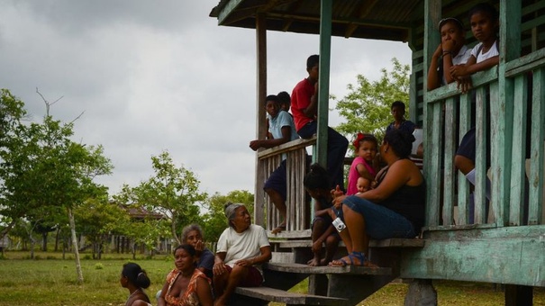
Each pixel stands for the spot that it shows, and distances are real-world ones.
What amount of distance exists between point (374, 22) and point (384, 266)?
17.0ft

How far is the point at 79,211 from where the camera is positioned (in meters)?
59.2

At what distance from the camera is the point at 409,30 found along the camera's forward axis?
11.3 metres

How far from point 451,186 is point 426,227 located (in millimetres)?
387

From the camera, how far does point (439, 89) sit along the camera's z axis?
19.6 ft

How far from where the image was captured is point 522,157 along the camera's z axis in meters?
4.96

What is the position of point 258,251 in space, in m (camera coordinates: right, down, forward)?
(-0.14, 1.00, 8.04)

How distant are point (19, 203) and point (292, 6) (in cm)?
1646

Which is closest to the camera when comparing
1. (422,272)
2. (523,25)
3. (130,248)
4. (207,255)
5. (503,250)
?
(503,250)

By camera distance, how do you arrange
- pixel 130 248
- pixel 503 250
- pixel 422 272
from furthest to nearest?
pixel 130 248, pixel 422 272, pixel 503 250

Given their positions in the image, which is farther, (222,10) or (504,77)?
(222,10)

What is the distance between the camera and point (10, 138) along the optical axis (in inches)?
952

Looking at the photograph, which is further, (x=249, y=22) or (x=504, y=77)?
(x=249, y=22)

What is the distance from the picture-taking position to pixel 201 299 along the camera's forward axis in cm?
750

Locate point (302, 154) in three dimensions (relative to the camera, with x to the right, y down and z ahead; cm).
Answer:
(31, 1, 837)

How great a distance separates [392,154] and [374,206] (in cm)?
47

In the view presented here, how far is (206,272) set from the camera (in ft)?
25.9

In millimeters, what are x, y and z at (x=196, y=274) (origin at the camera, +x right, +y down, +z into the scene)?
(-731, 1178, 7633)

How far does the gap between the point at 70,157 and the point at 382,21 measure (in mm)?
16214

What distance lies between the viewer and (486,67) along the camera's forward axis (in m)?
5.32

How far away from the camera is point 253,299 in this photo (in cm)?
785

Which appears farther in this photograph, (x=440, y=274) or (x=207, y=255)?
(x=207, y=255)

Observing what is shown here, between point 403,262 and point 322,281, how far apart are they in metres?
1.79
